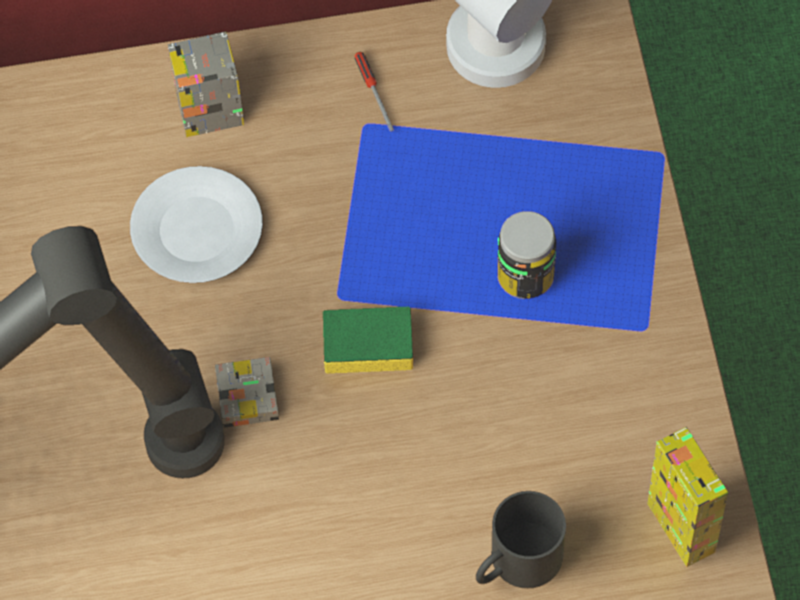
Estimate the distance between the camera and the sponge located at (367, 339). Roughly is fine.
About 3.4 meters.
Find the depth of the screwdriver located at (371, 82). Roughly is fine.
About 3.6 meters.
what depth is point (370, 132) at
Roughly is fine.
About 3.6 meters.
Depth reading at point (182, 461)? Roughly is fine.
About 3.4 meters.
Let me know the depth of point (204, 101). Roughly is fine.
About 3.5 meters.
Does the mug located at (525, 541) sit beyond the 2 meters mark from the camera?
Yes.
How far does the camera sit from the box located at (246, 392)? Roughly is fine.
About 3.4 meters.
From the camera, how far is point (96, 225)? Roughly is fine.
About 3.6 meters.
